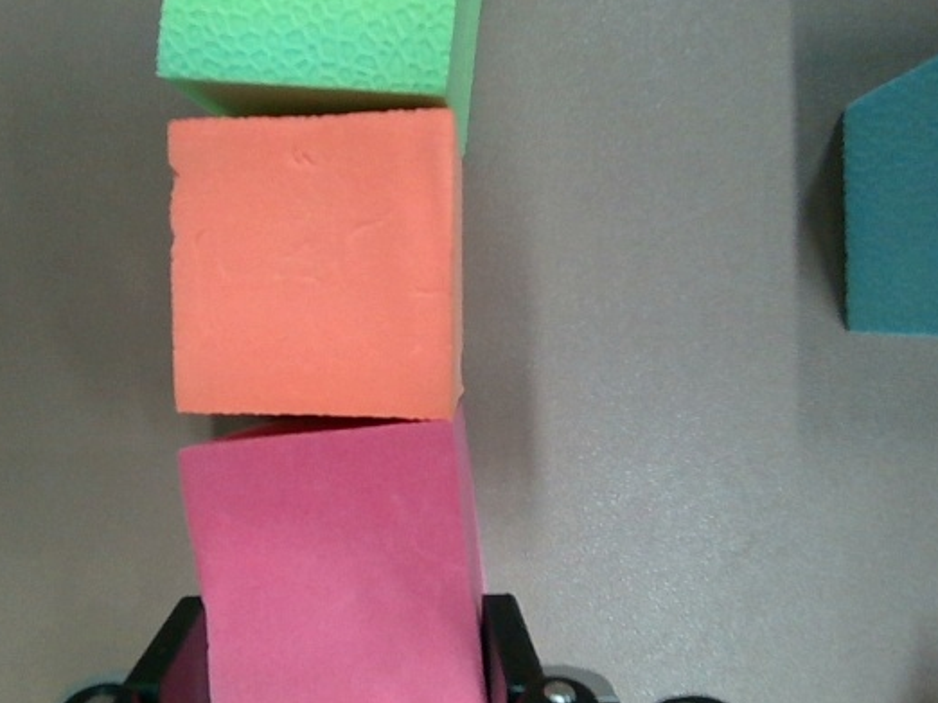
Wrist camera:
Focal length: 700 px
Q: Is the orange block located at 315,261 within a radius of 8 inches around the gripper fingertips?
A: Yes
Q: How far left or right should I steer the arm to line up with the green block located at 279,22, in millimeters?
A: Left: 12 millimeters
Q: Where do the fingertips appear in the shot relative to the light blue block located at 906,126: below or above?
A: Below
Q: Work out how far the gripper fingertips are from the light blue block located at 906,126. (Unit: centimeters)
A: 16.8 centimeters
